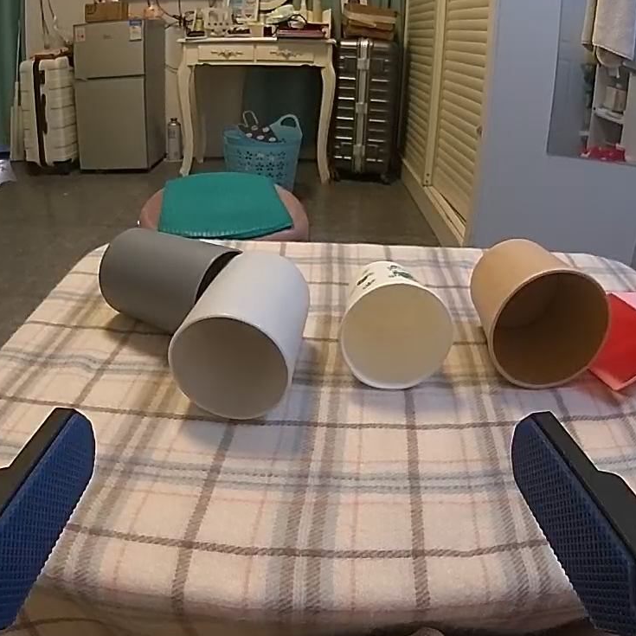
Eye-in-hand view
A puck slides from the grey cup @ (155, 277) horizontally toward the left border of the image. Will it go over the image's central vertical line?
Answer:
no
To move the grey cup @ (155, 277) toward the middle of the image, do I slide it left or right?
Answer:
right
